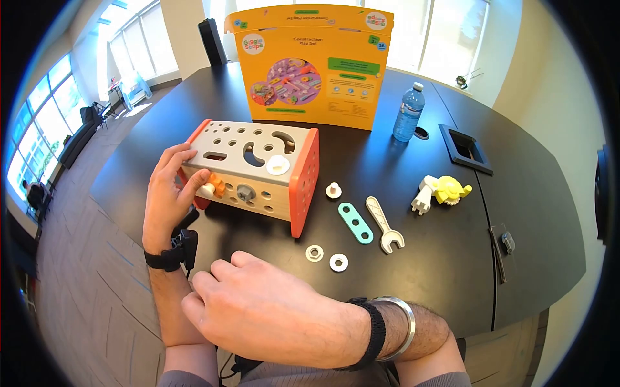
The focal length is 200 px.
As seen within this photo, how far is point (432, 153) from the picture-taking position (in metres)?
0.527

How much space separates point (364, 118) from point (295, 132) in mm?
296

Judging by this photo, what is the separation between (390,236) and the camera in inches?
14.76

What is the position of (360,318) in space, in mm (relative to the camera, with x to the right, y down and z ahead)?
(39, 93, 124)

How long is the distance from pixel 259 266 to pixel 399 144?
535 mm

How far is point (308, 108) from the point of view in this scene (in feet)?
1.772

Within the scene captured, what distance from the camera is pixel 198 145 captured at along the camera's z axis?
32.5 centimetres

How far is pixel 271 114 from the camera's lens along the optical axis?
0.581 m

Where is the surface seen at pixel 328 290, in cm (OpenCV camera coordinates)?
(3.7, 16.9, 32.1)

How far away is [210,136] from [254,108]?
27.7 cm

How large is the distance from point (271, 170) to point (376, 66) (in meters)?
0.373

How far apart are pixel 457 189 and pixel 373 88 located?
0.336 metres

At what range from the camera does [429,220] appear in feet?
1.323

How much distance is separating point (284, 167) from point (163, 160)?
0.207m

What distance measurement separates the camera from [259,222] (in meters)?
0.413

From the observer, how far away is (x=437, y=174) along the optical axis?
47.9 centimetres

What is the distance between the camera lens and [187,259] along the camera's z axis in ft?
0.954

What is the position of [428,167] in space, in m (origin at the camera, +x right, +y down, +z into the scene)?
(0.349, -0.079, 0.499)
